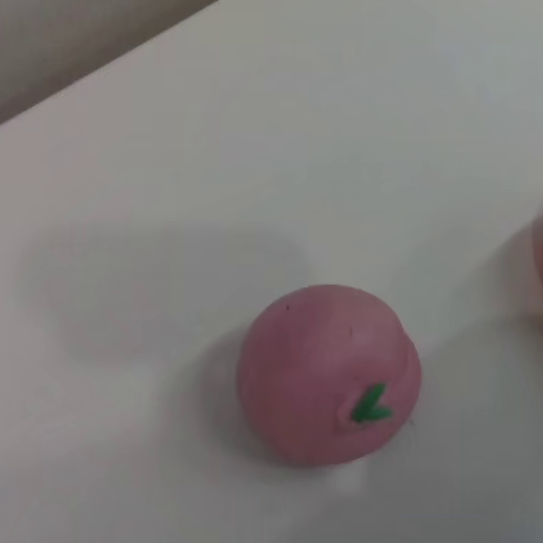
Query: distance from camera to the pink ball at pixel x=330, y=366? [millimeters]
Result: 274
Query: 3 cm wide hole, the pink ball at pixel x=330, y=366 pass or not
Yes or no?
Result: No.
